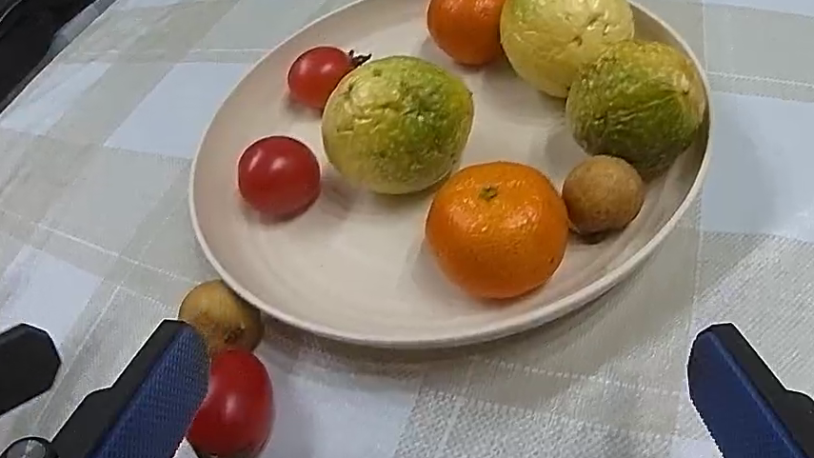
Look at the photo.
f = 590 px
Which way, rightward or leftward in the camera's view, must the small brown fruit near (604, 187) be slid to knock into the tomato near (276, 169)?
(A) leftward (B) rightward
A

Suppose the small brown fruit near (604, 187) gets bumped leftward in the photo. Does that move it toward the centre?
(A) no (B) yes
B

